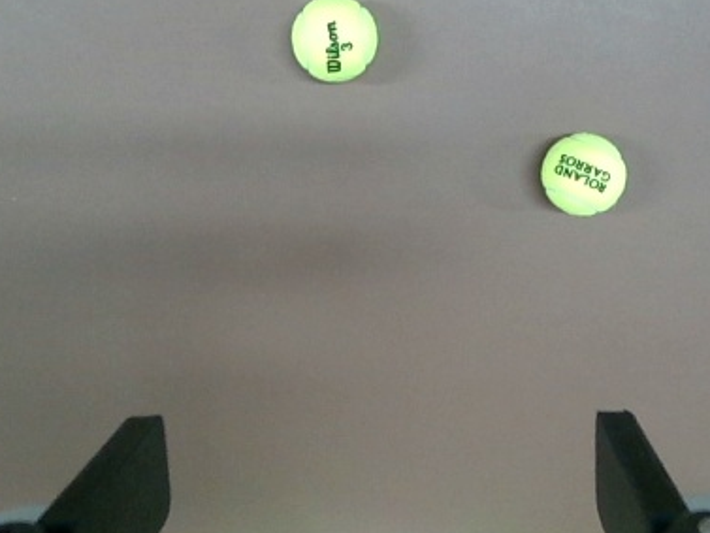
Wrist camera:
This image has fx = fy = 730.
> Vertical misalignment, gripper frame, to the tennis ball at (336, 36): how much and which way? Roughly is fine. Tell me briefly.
Shift 11 cm up to line up.
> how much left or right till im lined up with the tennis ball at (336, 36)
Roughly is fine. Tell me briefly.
Just about 6 cm to the left.
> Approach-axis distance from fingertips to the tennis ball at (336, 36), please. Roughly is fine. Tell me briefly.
Approx. 41 cm.
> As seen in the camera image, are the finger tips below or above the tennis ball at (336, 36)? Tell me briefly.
In the camera image, the finger tips are below the tennis ball at (336, 36).
